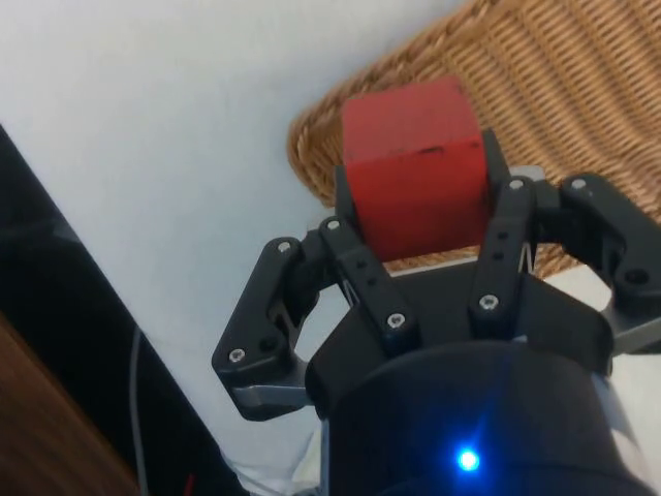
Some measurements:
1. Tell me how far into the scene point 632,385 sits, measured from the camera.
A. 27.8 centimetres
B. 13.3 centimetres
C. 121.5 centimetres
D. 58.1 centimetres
D. 58.1 centimetres
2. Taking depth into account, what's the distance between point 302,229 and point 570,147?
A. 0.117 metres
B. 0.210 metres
B. 0.210 metres
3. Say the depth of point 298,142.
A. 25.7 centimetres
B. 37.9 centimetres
B. 37.9 centimetres
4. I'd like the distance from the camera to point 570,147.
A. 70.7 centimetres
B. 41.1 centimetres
B. 41.1 centimetres
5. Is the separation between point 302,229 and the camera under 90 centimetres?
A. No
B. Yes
B. Yes
